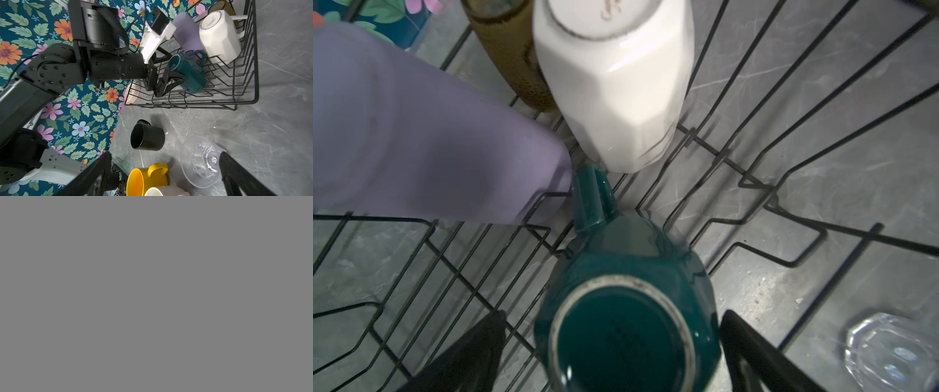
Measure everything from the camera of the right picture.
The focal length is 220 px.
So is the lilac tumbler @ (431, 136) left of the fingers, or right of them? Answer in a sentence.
From the hand's current position, the lilac tumbler @ (431, 136) is to the left.
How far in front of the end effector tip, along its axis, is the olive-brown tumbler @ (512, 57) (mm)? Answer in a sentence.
Projected onto the approach axis, the distance from the fingertips to the olive-brown tumbler @ (512, 57) comes to 105 mm.
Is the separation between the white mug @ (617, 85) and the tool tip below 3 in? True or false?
false
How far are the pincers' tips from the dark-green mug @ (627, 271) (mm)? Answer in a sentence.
The distance separating the dark-green mug @ (627, 271) from the fingertips is 39 mm.
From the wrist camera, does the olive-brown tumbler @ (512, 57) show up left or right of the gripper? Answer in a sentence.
To reach the olive-brown tumbler @ (512, 57), the hand has to go left.
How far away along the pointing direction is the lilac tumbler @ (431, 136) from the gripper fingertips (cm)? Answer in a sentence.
Along the tool axis, the lilac tumbler @ (431, 136) sits beyond the tool tip by 2.3 cm.
